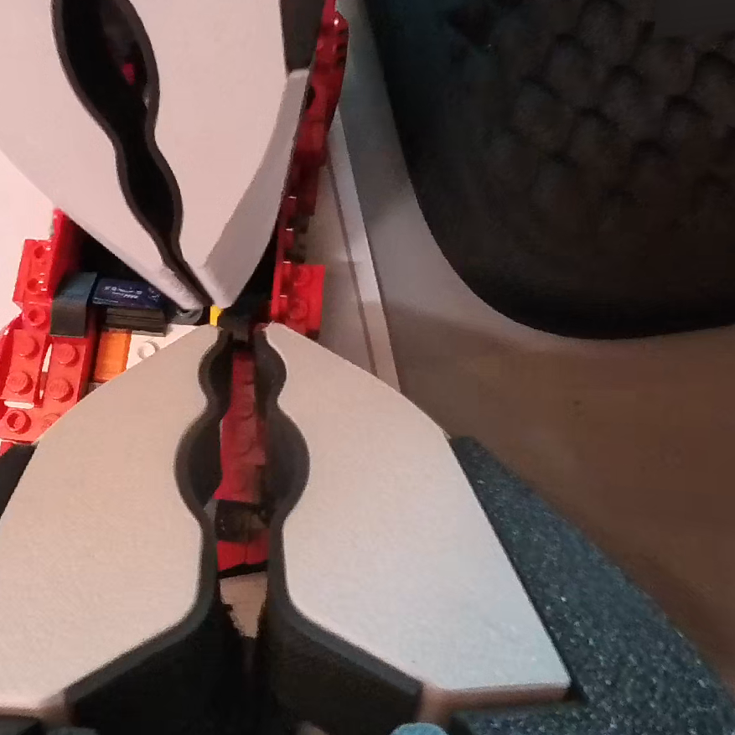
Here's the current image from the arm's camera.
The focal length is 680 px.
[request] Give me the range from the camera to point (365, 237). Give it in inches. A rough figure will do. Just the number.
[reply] 7
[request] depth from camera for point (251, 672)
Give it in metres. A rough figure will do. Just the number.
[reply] 0.15
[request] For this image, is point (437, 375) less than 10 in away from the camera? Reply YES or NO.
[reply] YES
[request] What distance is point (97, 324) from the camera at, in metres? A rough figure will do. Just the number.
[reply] 0.15
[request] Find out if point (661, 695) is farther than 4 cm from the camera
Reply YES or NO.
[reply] YES
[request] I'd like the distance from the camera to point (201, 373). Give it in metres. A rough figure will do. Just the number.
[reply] 0.11
